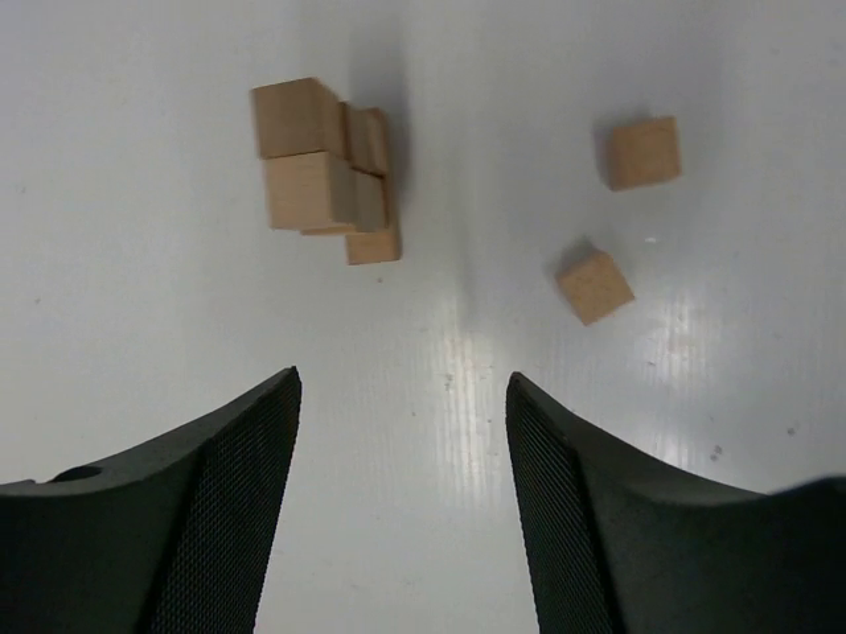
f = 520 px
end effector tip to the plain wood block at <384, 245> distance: 6.8 inches
